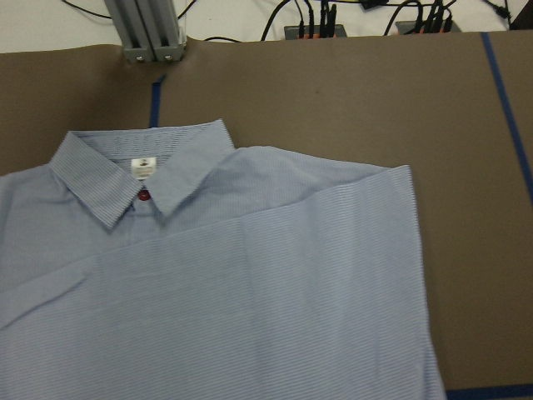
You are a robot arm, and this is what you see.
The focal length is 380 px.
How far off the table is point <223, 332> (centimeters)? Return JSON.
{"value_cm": 0}

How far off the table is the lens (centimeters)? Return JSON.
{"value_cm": 37}

